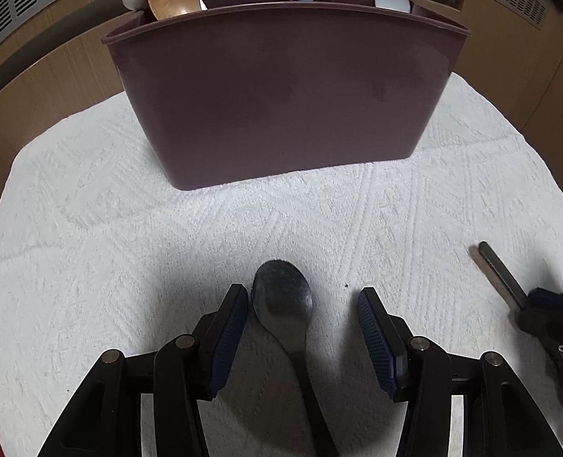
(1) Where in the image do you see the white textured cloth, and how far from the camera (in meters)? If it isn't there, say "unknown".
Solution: column 86, row 207, 0.152 m
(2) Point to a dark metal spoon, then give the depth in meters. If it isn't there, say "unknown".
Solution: column 283, row 297, 0.112 m
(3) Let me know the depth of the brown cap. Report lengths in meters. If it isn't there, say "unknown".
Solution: unknown
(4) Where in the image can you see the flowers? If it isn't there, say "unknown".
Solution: unknown
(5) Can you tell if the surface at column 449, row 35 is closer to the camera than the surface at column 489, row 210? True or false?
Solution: true
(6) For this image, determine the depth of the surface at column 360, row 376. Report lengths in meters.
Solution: In this image, the depth of the surface at column 360, row 376 is roughly 0.104 m.
